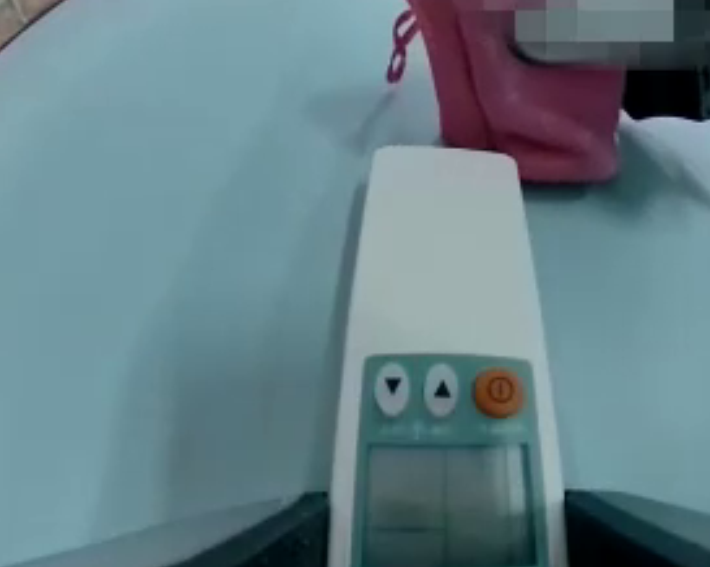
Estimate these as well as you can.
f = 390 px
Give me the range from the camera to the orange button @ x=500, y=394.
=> 9.3 cm.
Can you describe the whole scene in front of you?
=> A white remote with two white arrow buttons, an orange power button and a blank-looking screen lies between dark gripper fingers on a pale bluish surface. Behind it is a soft-looking pink item with a small loop hanging from its side. Part of the upper right is hidden by pixelation, and something black is visible near there.
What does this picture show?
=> It shows a white remote control with a green panel lying on a pale blue surface, with a pink pouch-like item behind it.
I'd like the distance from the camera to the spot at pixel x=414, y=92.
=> 20.0 cm.
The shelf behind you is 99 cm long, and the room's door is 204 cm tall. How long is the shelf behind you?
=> The shelf behind me is 99 cm long.
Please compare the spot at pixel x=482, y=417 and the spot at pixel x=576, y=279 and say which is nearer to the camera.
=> The spot at pixel x=482, y=417.
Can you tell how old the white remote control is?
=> No, I can't tell its age from this photo.
